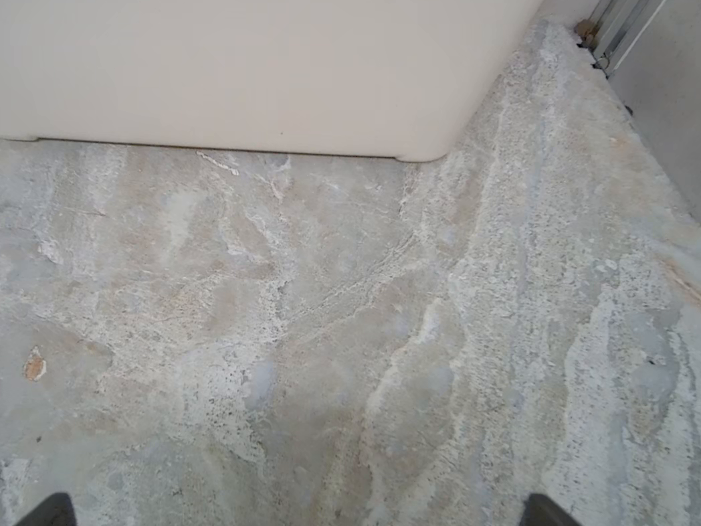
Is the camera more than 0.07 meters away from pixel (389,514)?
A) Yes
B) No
A
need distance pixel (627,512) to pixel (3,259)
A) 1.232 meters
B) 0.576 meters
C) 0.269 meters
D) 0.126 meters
C
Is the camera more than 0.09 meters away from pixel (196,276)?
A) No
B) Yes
B
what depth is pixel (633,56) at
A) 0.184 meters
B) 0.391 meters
B
